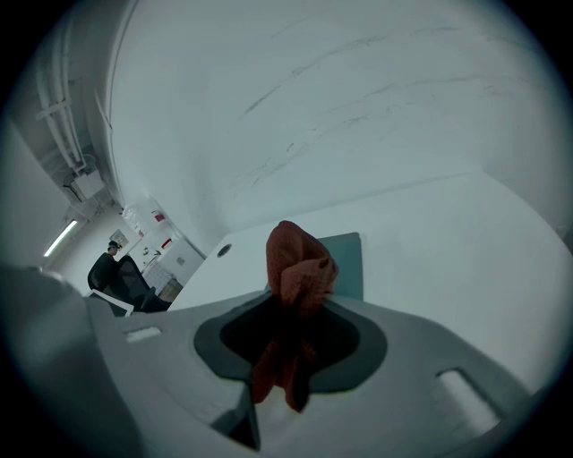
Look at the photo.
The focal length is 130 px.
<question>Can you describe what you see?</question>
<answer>I see a crumpled rust-red cloth held in my gripper above a white surface with a flat green item on it, with a white wall behind and part of a room with a black chair off to the left.</answer>
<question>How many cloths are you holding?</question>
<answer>Just one.</answer>
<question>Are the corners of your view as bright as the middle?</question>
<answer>No, the corners are dark, while the middle is much brighter.</answer>
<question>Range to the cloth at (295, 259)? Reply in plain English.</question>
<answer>It's about 0.111 m away.</answer>
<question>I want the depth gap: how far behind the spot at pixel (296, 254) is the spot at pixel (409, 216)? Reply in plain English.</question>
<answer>Depth difference is 0.083 m.</answer>
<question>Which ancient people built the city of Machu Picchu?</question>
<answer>The Inca built Machu Picchu, in the 15th century.</answer>
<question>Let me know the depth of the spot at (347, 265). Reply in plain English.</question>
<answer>Maybe 0.184 m.</answer>
